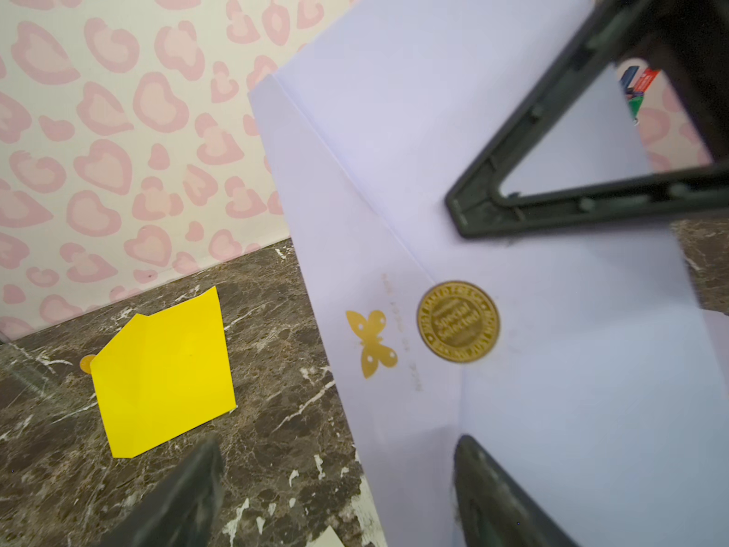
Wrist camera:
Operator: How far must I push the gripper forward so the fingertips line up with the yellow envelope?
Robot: 23.9 cm.
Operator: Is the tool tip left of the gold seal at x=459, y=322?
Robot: Yes.
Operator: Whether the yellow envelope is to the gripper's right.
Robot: No.
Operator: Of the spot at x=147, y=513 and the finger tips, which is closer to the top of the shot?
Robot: The finger tips.
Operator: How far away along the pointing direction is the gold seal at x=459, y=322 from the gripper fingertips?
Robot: 1.7 cm.
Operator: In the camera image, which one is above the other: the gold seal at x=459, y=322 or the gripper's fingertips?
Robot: The gold seal at x=459, y=322.
